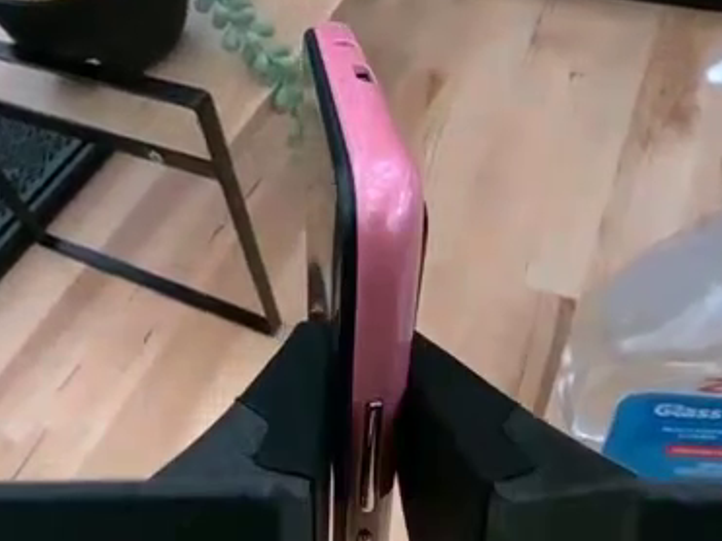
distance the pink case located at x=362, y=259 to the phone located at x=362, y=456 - 2.7 centimeters
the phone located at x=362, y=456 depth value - 8.3 centimeters
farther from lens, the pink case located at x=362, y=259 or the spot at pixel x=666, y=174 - the spot at pixel x=666, y=174
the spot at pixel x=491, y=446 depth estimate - 6.7 centimeters
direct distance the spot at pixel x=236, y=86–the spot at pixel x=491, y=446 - 26.3 centimeters
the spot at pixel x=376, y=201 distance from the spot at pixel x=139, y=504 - 4.5 centimeters
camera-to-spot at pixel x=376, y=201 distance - 7.2 centimeters
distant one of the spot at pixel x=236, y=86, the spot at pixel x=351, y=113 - the spot at pixel x=236, y=86
